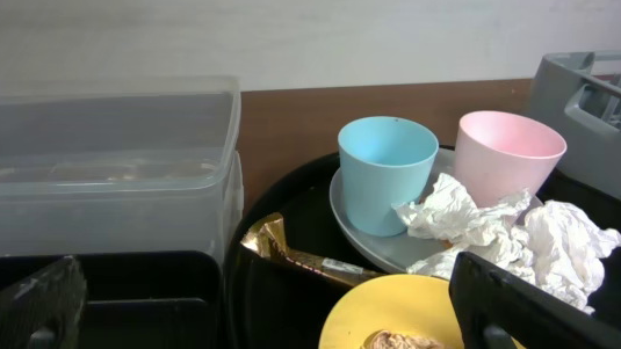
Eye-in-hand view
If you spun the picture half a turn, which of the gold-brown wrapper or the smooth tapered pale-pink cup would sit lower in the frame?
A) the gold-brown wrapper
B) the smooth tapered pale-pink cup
B

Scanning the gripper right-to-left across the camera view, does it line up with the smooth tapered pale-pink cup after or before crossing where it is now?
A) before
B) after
A

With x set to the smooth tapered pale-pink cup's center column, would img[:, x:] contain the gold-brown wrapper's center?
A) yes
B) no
B

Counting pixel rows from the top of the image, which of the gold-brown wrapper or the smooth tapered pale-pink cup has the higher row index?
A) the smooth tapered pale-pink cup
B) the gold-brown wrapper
B

